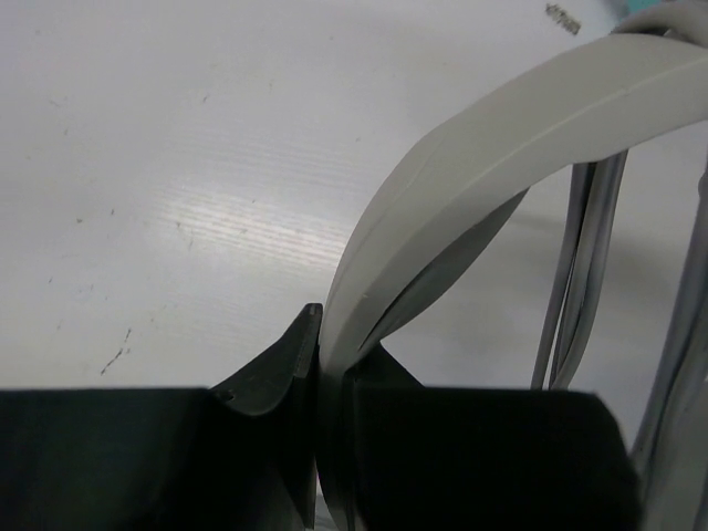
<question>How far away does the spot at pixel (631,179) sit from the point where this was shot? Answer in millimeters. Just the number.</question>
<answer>321</answer>
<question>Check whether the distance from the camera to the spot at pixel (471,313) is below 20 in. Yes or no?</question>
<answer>yes</answer>
